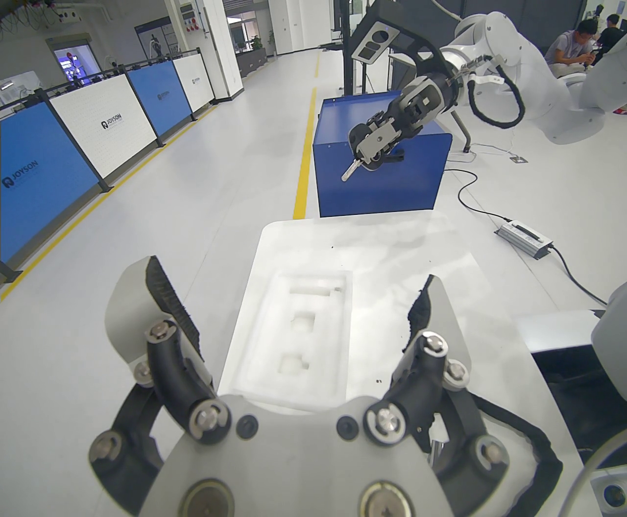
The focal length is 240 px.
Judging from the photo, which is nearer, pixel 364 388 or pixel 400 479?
pixel 400 479

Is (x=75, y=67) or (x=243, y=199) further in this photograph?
(x=75, y=67)

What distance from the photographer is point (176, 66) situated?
4115mm

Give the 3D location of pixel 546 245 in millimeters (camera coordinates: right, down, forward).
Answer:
(1403, -97, 1241)

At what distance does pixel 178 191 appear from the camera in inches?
98.65

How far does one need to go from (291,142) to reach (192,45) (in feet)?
13.667

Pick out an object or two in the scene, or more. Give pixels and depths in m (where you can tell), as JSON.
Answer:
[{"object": "blue cabinet", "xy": [382, 180], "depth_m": 0.762}, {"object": "small silver key", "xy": [350, 170]}, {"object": "chain", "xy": [547, 458]}]

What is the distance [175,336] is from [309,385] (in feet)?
1.270

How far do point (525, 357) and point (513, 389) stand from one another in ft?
0.249

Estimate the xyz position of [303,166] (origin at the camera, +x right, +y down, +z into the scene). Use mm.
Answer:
(36, -1017, 2465)

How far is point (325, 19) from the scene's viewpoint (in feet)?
20.480

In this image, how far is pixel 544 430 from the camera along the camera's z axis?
12.85 inches

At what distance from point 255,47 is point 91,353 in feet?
27.552

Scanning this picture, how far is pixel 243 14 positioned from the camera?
6.001m

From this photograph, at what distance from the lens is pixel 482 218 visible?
156.8 cm

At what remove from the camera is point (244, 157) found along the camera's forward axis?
2.883m

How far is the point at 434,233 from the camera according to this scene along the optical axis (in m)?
0.680
